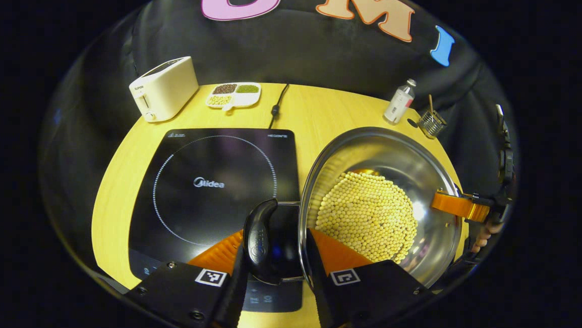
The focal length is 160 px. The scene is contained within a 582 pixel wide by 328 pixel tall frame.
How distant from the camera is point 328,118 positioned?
41.2 cm

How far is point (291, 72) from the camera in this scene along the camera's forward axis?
0.459m

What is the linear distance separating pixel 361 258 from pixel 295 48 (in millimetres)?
555

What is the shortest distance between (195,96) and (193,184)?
0.407m

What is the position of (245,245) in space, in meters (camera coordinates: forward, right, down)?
(0.098, -0.031, 0.066)

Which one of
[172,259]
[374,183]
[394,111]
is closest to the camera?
[172,259]

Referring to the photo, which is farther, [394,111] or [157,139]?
[394,111]

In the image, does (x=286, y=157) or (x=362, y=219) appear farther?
(x=286, y=157)

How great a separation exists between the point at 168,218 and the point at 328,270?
0.211m

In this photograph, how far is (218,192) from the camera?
201mm

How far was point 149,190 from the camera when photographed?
0.586 feet

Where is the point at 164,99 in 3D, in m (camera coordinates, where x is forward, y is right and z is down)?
(0.280, -0.314, -0.187)

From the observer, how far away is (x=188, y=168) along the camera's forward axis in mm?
215

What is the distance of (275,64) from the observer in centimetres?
42.9

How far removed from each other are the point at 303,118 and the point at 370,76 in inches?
13.50

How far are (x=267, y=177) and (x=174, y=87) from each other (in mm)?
384

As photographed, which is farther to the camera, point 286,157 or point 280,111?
point 280,111

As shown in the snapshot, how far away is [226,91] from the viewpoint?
16.54 inches

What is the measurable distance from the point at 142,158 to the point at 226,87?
1.164 feet

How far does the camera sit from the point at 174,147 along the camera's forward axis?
0.768 feet

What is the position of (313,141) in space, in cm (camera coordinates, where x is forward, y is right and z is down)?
(35.0, 5.1, -5.6)

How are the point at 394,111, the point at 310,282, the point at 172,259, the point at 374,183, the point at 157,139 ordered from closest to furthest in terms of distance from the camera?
the point at 310,282 → the point at 172,259 → the point at 374,183 → the point at 157,139 → the point at 394,111

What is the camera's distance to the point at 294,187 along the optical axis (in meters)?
0.224
